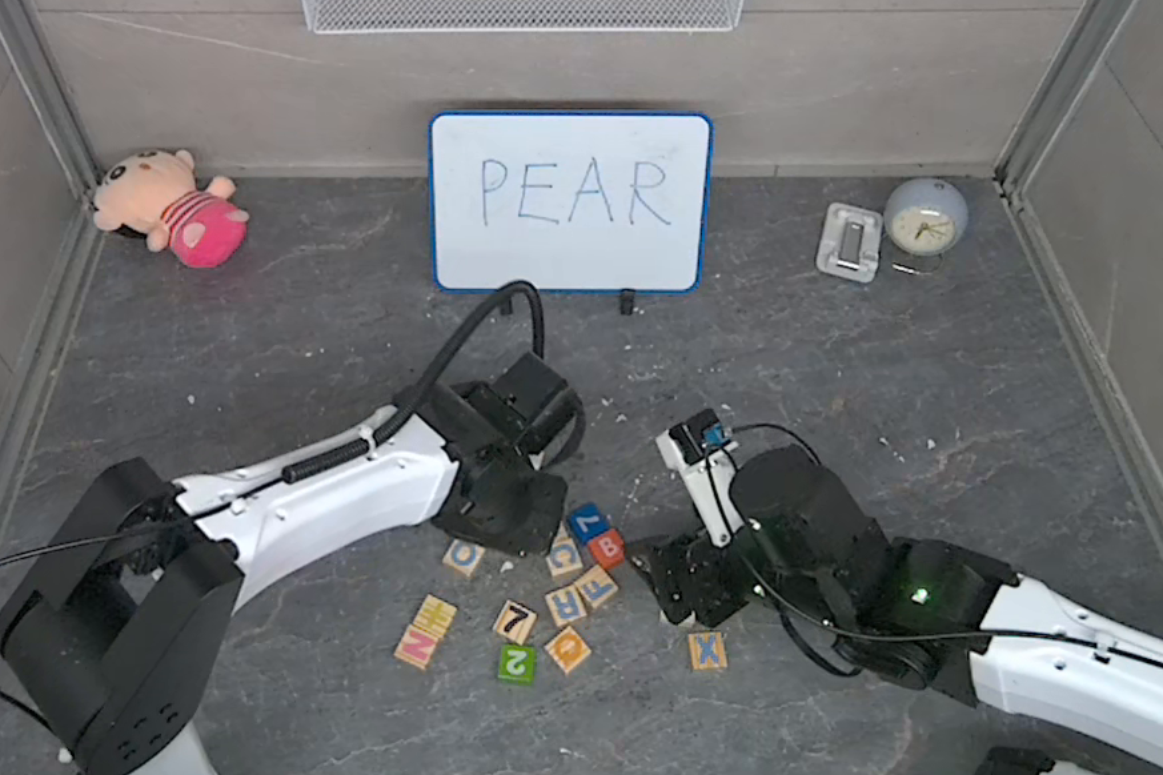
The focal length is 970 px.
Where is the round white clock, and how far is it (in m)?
(926, 216), 1.095 m
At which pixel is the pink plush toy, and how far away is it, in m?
(160, 193), 1.121 m
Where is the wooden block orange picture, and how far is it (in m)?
(569, 649), 0.851 m
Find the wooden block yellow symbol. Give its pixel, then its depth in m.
(433, 614), 0.869 m
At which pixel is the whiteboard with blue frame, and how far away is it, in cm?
(584, 200), 104.8 cm
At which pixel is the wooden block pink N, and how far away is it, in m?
(416, 649), 0.855 m
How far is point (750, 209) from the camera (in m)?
1.208
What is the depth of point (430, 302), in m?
1.110
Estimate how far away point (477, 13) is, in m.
0.974
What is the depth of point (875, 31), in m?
1.107
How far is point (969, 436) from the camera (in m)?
1.004
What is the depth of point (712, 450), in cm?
69.9
